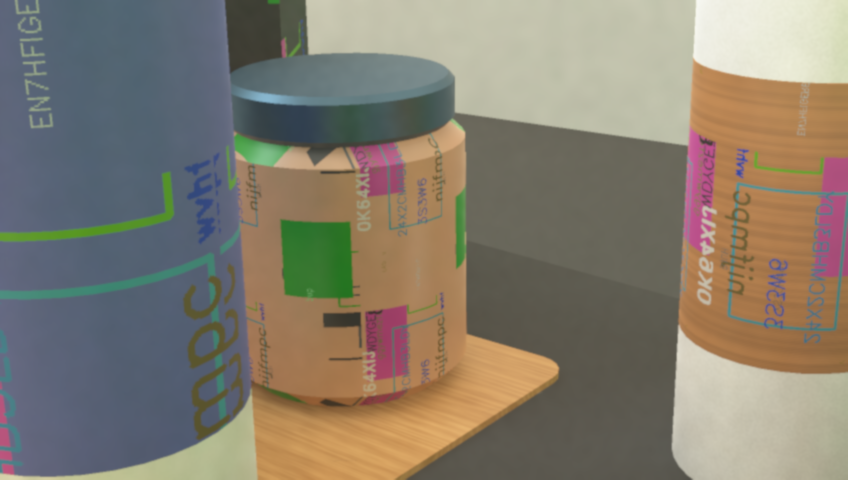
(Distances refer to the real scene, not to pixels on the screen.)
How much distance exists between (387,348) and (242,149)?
0.243 feet

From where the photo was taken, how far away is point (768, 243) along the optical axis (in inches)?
12.05

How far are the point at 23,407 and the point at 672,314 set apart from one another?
10.32 inches

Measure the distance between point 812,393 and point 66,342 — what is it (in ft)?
0.605

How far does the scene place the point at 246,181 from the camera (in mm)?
364

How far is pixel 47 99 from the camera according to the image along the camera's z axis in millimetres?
240

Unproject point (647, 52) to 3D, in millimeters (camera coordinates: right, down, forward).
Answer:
(609, -511, 3357)

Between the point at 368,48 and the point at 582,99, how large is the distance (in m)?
0.768

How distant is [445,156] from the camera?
369 millimetres

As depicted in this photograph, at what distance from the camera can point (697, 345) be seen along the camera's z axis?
0.331 metres

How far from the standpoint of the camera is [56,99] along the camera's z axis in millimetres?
241

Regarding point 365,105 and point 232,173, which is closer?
point 232,173

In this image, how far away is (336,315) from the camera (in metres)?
0.367

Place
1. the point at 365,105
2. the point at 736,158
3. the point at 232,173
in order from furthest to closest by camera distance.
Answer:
the point at 365,105 → the point at 736,158 → the point at 232,173

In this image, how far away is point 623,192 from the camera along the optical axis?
296.4 centimetres

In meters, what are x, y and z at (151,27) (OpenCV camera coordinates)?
(-0.055, -0.043, 0.247)

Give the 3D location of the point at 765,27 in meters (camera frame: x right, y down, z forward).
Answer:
(0.081, -0.050, 0.291)

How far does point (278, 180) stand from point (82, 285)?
11.0cm

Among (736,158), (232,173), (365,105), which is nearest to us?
(232,173)

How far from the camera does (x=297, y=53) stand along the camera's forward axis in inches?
19.26

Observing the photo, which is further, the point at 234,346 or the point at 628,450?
the point at 628,450

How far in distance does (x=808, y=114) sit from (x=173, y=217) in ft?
0.492
